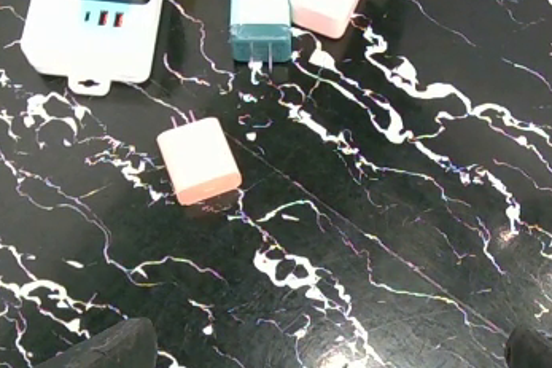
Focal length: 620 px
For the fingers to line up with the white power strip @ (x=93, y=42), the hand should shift 16.2cm left.
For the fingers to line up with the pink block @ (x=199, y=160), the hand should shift 8.9cm left.
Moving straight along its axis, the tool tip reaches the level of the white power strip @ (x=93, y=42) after 28.8cm.
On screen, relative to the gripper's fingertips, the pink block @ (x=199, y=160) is higher.
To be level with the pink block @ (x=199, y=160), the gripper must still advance 22.1cm.
